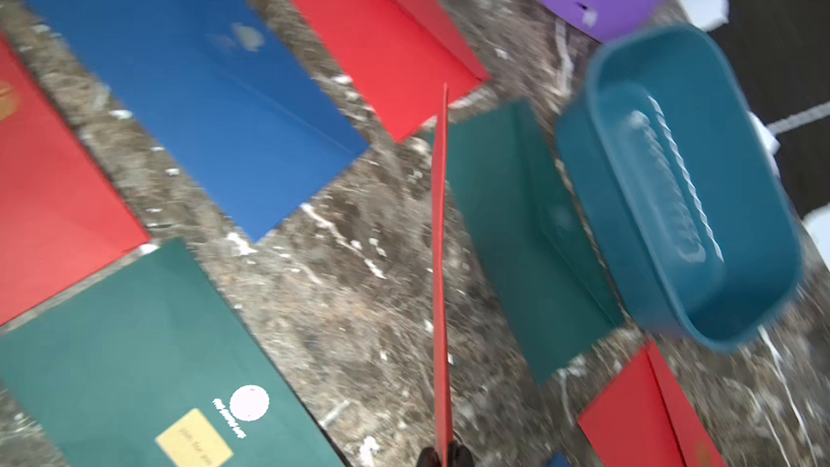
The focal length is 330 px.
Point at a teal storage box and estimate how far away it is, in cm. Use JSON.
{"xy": [660, 150], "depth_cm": 34.5}
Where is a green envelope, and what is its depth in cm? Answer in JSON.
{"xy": [144, 351], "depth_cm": 20.3}
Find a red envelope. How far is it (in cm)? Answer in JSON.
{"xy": [641, 424], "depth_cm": 30.1}
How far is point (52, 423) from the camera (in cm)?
18.8
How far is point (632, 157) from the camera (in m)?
0.334
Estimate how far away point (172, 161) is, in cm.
22.0
